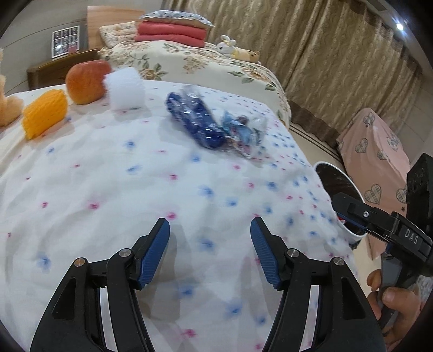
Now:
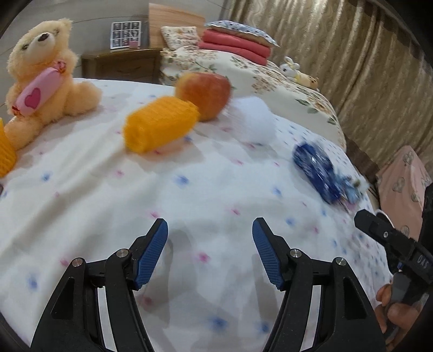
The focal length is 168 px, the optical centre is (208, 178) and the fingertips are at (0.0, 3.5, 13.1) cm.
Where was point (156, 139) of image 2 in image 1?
[36, 125]
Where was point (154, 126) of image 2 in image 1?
[31, 115]
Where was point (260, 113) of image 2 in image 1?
[122, 80]
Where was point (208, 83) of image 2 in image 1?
[82, 70]
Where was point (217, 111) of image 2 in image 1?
[95, 91]
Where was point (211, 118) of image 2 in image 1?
[94, 98]
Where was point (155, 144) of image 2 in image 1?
[38, 129]
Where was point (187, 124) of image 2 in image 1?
[57, 107]
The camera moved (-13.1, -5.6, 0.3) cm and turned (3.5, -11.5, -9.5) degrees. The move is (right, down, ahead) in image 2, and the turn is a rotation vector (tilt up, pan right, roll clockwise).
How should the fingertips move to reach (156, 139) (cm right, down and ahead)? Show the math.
In image 1: (36, 125)
Lens distortion: too large to triangulate
Depth ~ 16.1 cm
Right of the camera ~ -5.3 cm
Down from the camera ~ -3.9 cm
Offset = (right, down, depth) - fingertips = (-5.3, -3.9, 16.1) - (0.0, 3.5, 13.1) = (-5.3, -7.4, 3.0) cm
Between the fingers? no
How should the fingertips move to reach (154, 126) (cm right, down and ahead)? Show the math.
In image 1: (31, 115)
Lens distortion: too large to triangulate
Depth ~ 14.9 cm
Right of the camera ~ -5.2 cm
Down from the camera ~ -4.9 cm
Offset = (right, down, depth) - fingertips = (-5.2, -4.9, 14.9) - (0.0, 3.5, 13.1) = (-5.2, -8.4, 1.8) cm
Between the fingers? no
